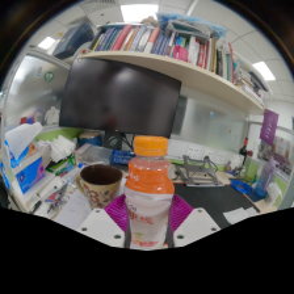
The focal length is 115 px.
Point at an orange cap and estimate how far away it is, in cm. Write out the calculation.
Pixel: (151, 146)
Edges: (134, 146), (167, 146)
Apparent size = 167 - 134 = 33 px
Actual size ≈ 3.1 cm
Depth = focal length × actual size / apparent size = 115 × 3.1 / 33 = 10.8 cm
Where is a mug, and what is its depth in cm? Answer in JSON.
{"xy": [100, 182], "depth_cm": 25.5}
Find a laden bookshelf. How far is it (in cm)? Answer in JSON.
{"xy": [171, 53], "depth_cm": 37.6}
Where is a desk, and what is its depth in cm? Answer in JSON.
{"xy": [210, 197], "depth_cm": 37.3}
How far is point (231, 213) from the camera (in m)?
0.265
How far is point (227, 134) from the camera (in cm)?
67.7
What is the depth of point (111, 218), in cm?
8.1
